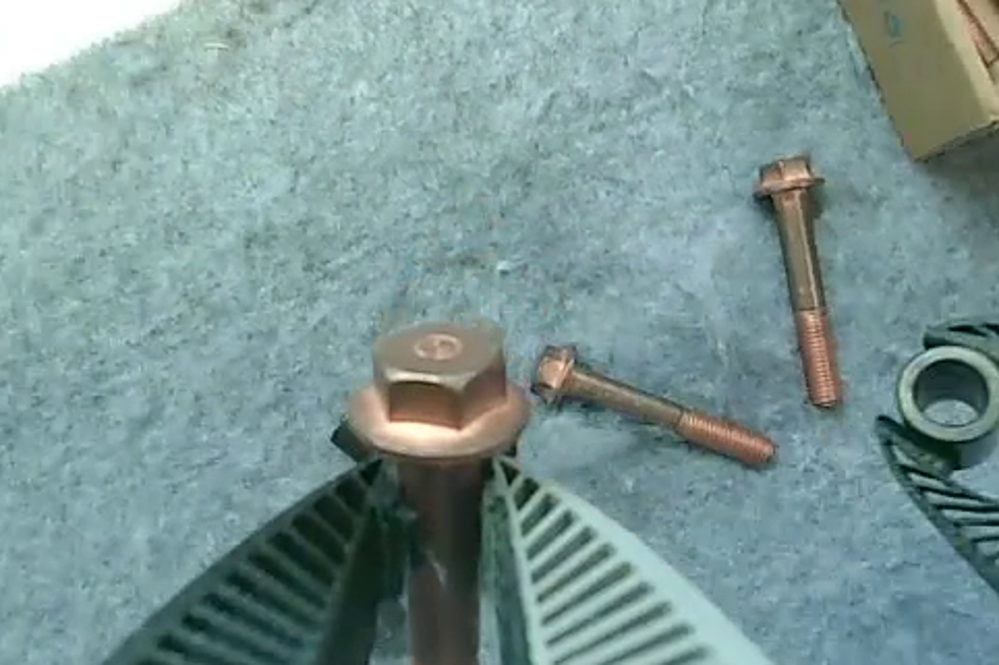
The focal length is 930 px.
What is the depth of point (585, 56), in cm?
29.3
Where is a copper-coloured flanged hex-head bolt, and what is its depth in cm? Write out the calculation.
Location: (788, 183)
Opposite edges: (785, 157), (809, 398)
Size in the image = √((809 - 785)² + (398 - 157)²) = 242 px
Actual size ≈ 7.2 cm
Distance from the camera = focal length · actual size / size in the image = 930 · 7.2 / 242 = 27.7 cm
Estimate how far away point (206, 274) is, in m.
0.299
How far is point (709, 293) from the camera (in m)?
0.286
